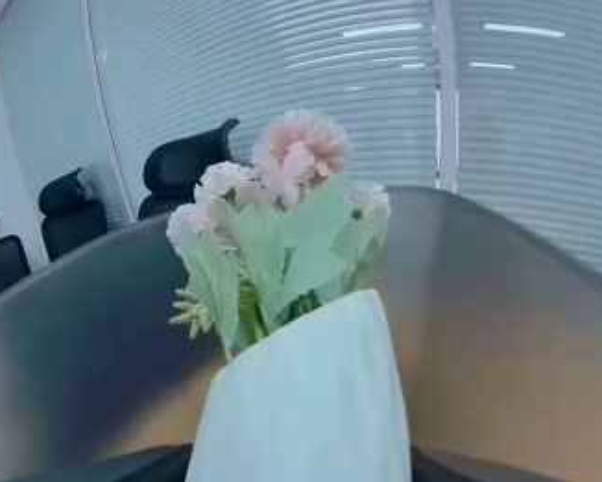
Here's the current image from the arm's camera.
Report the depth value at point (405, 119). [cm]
61 cm.
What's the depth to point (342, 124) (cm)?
Depth: 66 cm.
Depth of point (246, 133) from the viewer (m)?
0.76 m, roughly.
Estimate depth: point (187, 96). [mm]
Point (187, 96) sits about 782 mm away.
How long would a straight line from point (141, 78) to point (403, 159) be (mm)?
It comes to 833 mm.
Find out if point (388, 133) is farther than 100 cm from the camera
no
